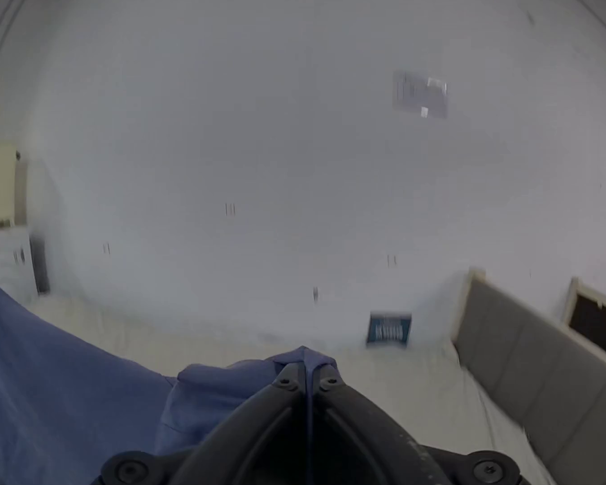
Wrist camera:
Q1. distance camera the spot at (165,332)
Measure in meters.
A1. Around 0.873 m.

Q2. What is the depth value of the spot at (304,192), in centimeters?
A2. The spot at (304,192) sits about 90.0 cm away.

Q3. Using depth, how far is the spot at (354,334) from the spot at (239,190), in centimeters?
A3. approx 72.0 cm

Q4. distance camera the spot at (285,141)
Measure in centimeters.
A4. It's roughly 87.3 cm from the lens.

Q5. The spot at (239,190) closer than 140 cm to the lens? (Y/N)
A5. Y

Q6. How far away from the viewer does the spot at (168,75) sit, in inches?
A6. Estimated at 33.0 in.

